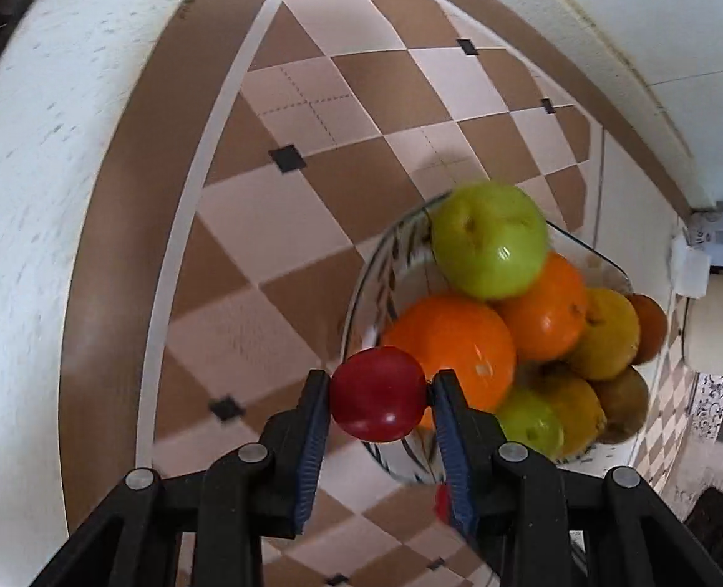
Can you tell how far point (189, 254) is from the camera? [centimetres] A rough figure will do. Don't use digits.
fifteen centimetres

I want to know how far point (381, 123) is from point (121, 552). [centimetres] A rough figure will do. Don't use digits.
twenty centimetres

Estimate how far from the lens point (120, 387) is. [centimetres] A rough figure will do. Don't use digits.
fourteen centimetres

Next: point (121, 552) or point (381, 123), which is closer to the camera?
point (121, 552)

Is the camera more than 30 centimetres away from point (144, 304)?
no

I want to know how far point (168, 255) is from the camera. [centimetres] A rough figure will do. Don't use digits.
fifteen centimetres

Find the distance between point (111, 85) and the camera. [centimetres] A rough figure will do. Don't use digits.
twelve centimetres

